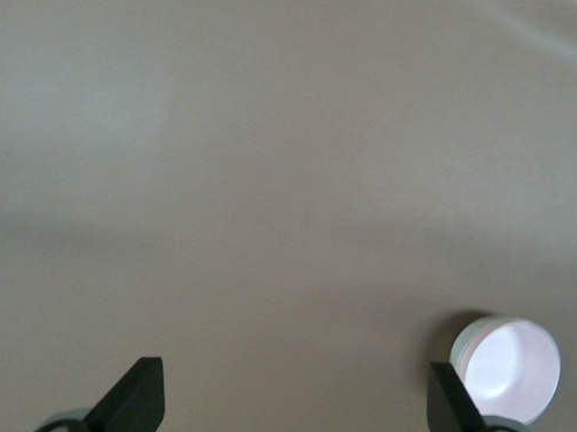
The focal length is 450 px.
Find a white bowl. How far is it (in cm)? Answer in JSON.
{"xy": [504, 359], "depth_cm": 50.2}
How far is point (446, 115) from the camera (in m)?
0.510
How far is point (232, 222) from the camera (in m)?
0.497
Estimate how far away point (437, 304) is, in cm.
52.8
